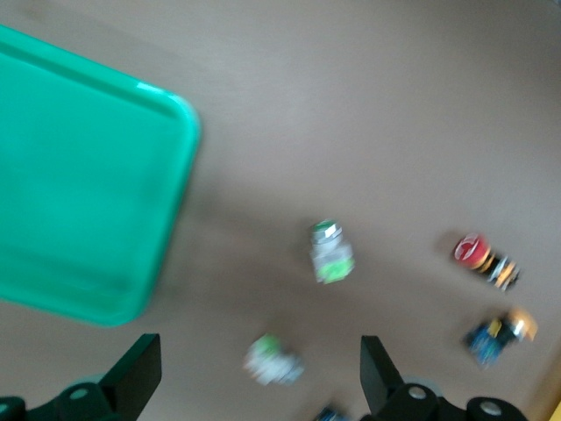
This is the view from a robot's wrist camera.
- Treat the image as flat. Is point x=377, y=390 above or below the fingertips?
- In the image, point x=377, y=390 is below the fingertips.
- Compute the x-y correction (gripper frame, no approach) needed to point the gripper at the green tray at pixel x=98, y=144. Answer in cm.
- Shift 18.8 centimeters left and 12.0 centimeters up.
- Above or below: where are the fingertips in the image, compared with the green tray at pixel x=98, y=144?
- In the image, the fingertips are below the green tray at pixel x=98, y=144.
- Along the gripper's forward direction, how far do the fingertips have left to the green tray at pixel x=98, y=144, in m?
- Approx. 0.209 meters.
